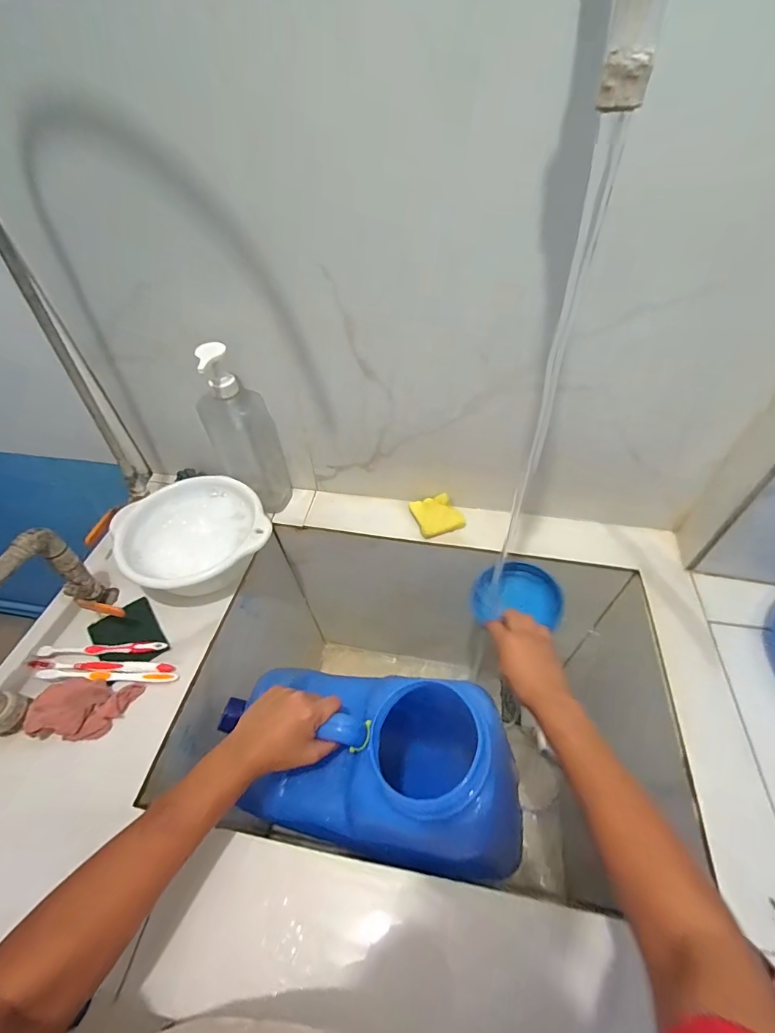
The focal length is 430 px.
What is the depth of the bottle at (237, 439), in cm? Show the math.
Opposite edges: (199, 345), (282, 511)
Actual span across the line of sight ~ 28.6 cm
Span in the image = sqrt((282 - 199)**2 + (511 - 345)**2) = 186 px
Depth = focal length * actual span / span in the image = 430 * 28.6 / 186 = 66.1 cm
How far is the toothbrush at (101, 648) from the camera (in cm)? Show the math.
Opposite edges: (36, 652), (168, 646)
Actual span across the line of sight ~ 17.9 cm
Span in the image = sqrt((168 - 36)**2 + (652 - 646)**2) = 132 px
Depth = focal length * actual span / span in the image = 430 * 17.9 / 132 = 58.3 cm
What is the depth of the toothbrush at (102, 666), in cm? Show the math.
Opposite edges: (29, 666), (175, 667)
Actual span across the line of sight ~ 19.2 cm
Span in the image = sqrt((175 - 29)**2 + (667 - 666)**2) = 146 px
Depth = focal length * actual span / span in the image = 430 * 19.2 / 146 = 56.5 cm
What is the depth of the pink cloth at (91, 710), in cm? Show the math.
Opposite edges: (22, 730), (144, 687)
Actual span across the line of sight ~ 15.7 cm
Span in the image = sqrt((144 - 22)**2 + (730 - 687)**2) = 129 px
Depth = focal length * actual span / span in the image = 430 * 15.7 / 129 = 52.3 cm
